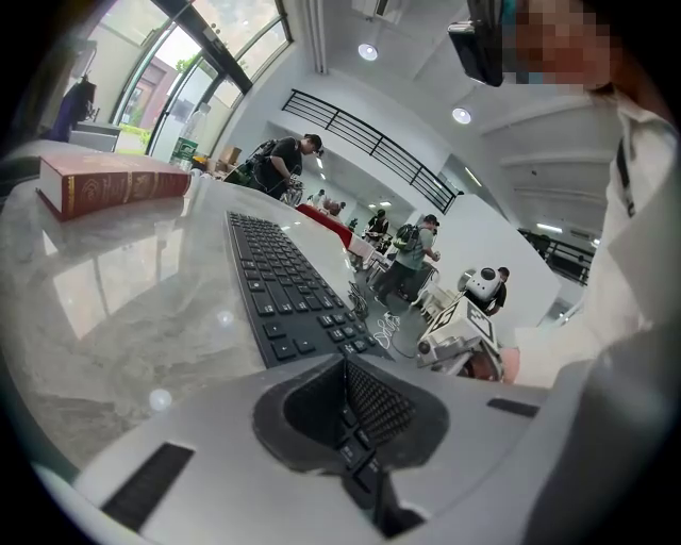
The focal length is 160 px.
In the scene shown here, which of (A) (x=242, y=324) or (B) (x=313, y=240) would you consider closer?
(A) (x=242, y=324)

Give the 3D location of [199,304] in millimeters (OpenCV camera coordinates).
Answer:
(-128, 25, 116)

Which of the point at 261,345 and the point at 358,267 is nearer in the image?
the point at 261,345

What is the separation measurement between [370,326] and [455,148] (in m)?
6.956

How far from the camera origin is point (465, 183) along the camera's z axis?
5.078 meters

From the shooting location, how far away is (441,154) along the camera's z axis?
4.402m

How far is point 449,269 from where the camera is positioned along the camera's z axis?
368.5cm

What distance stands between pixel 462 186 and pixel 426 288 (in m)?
5.092

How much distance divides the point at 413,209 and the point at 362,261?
3.170 meters

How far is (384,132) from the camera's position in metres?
4.072

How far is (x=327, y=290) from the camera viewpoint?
0.240 meters

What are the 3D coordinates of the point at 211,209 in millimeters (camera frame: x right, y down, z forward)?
(-304, -159, 299)

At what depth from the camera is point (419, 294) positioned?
375.7cm

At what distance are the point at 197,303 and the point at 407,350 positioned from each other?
2.187 m

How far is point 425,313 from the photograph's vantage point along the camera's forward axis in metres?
3.560

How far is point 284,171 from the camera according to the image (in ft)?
4.964

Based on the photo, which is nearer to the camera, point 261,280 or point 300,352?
point 300,352
